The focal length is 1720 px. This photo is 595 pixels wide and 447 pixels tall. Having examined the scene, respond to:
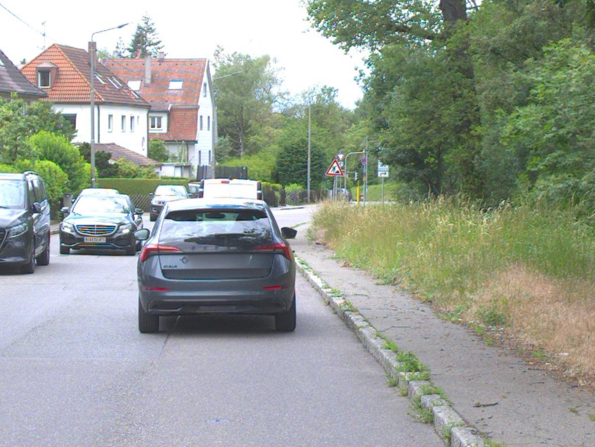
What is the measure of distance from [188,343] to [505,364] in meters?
4.32

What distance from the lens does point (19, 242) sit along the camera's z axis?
3136cm

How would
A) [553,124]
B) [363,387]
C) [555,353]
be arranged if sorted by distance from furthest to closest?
[553,124]
[555,353]
[363,387]

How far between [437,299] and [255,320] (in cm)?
620

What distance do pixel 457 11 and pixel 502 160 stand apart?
7.27m

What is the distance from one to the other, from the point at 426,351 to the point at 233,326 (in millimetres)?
2247

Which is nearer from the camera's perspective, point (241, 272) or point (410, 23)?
point (241, 272)

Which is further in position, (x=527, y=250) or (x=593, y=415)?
(x=527, y=250)

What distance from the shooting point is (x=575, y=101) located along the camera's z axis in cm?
3501

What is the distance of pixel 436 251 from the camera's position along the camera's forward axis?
1024 inches

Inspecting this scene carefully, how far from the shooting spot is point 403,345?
17.2 meters

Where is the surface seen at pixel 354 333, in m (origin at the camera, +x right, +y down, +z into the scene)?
(0.66, 1.27, 20.07)

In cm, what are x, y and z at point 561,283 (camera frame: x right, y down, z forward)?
(298, 68, 1952)

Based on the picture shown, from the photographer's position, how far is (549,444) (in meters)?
10.4

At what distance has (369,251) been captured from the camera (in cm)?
3817

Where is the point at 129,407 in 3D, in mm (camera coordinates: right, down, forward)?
(-1260, 1371, 12883)

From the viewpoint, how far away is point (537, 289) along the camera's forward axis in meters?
19.3

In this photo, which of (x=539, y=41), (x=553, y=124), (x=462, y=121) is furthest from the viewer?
(x=462, y=121)

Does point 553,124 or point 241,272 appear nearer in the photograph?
point 241,272

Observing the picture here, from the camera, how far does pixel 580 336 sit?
15.7 meters

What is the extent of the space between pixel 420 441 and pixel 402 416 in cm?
129

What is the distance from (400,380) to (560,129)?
71.2 ft

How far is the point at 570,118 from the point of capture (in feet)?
115
